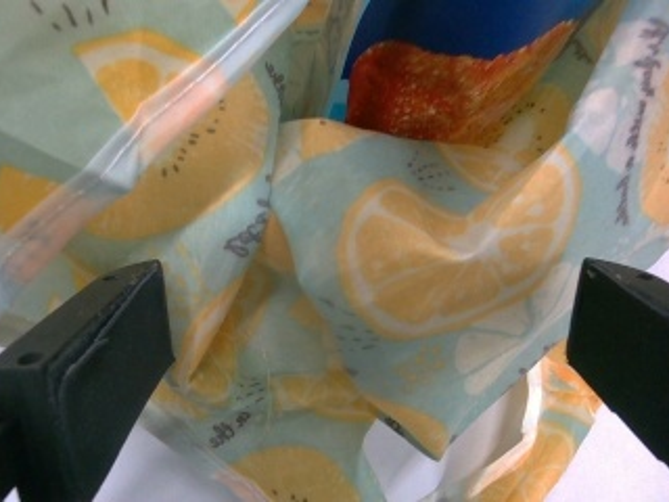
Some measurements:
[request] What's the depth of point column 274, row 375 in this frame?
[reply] 110 mm
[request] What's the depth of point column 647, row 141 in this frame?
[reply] 103 mm
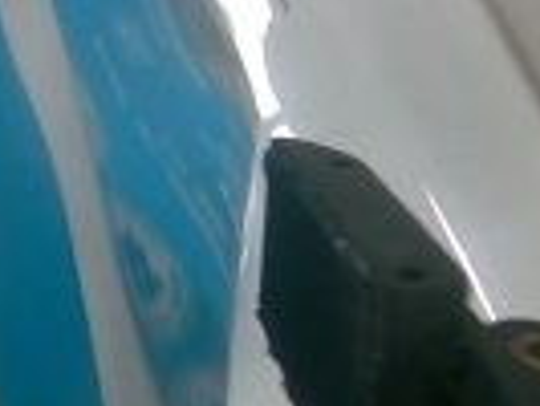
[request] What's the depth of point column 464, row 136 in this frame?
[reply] 316 mm
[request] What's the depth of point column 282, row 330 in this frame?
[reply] 98 mm
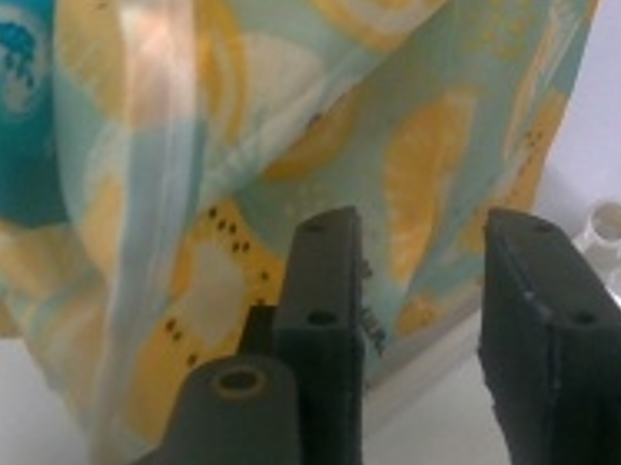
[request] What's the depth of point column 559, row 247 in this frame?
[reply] 91 mm
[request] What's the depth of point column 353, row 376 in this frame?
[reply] 77 mm
